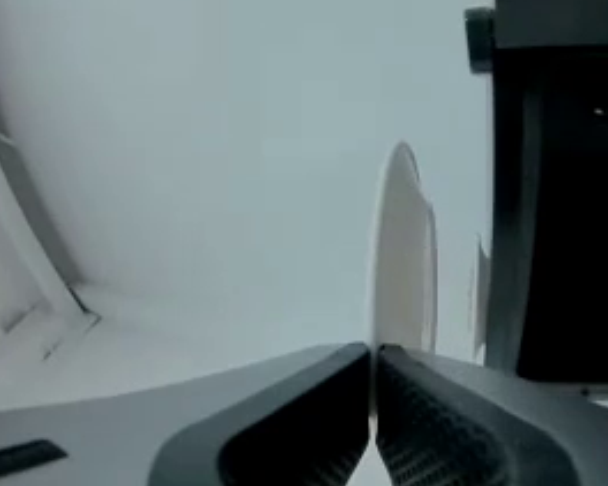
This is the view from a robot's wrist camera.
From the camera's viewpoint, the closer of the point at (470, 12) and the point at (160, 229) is the point at (470, 12).
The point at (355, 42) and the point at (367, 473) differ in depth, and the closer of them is the point at (355, 42).
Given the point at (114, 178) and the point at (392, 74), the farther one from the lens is the point at (114, 178).
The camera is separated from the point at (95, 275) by 142 centimeters.
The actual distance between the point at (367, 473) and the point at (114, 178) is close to 105 centimeters.
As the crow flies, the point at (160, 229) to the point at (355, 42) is 79 centimeters.
